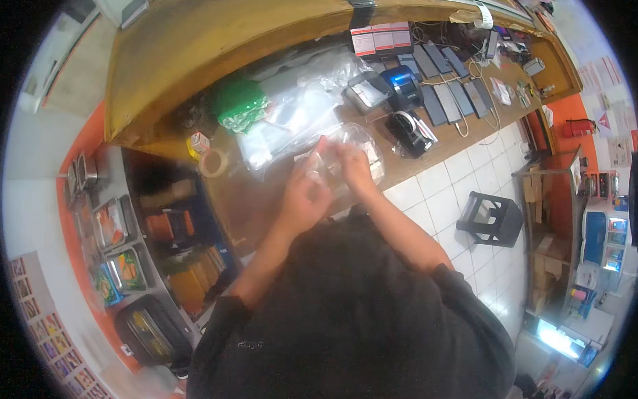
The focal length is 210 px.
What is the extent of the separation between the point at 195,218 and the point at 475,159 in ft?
8.075

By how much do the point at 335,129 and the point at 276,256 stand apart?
0.439 meters

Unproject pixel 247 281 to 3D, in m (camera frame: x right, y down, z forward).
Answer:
(-0.139, 0.160, 0.372)

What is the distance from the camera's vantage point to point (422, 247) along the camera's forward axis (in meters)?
0.371

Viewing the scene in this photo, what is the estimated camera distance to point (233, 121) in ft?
1.817

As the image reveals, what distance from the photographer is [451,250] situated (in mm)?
1616

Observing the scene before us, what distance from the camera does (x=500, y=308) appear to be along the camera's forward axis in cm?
173.4

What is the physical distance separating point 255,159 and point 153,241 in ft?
3.566

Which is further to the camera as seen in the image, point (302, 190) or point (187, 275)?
point (187, 275)

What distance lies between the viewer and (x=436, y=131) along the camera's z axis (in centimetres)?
67.3

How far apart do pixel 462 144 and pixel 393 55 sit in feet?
1.461

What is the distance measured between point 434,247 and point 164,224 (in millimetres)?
1521

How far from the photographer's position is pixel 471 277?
161.6 centimetres

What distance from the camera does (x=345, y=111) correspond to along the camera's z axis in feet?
2.184

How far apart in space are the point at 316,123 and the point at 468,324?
0.686 m

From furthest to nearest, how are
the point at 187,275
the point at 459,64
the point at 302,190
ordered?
the point at 187,275 → the point at 459,64 → the point at 302,190

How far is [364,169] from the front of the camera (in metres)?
0.421

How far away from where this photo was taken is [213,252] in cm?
130.8

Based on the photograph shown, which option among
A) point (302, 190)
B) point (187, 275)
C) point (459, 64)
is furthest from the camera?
point (187, 275)

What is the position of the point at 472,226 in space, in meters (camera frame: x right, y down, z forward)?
(1.364, 0.247, 1.502)

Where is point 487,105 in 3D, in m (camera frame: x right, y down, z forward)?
(0.787, -0.442, 0.673)
